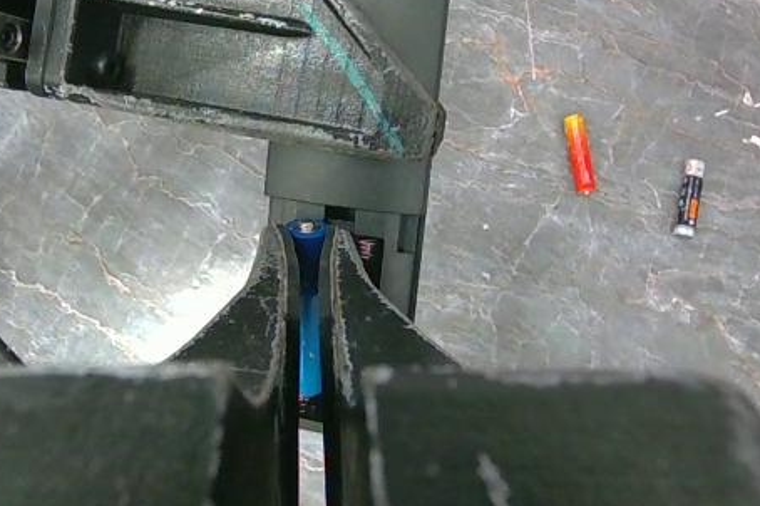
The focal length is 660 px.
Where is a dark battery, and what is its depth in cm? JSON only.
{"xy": [688, 200], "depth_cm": 33.8}
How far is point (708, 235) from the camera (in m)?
0.340
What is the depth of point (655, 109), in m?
0.364
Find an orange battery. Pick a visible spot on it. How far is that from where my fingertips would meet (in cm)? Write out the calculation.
Where the fingertips would meet: pixel (310, 245), depth ≈ 14.9 cm
Orange battery: pixel (580, 151), depth ≈ 35.1 cm
Forward = object depth - fingertip depth = 35.1 - 14.9 = 20.2 cm
Right of the fingertips ≈ 14.2 cm
Down from the fingertips ≈ -2.5 cm
Distance = √(forward² + right² + down²) = √(20.2² + 14.2² + (-2.5)²) = 24.8 cm
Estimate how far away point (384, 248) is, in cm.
15.0
